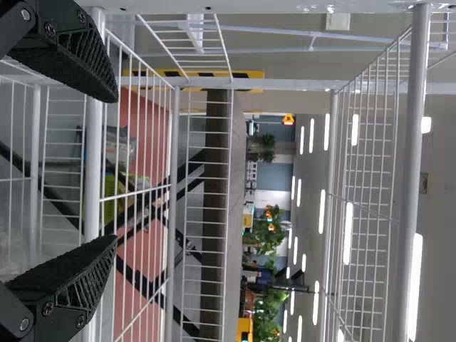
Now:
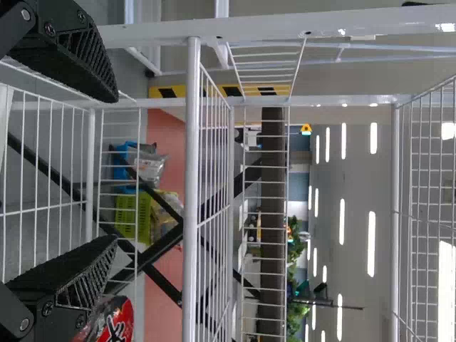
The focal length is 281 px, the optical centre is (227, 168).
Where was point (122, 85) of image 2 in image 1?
hidden
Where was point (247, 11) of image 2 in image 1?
out of view
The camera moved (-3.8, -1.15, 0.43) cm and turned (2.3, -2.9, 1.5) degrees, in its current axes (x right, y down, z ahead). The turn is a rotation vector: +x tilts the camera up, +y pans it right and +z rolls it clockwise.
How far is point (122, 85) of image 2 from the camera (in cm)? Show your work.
Same point in image 1: hidden, so can't triangulate
Estimated depth ≈ 145.3 cm
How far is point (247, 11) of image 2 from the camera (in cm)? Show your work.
Same point in image 1: out of view, so can't triangulate
Estimated depth ≈ 152.0 cm
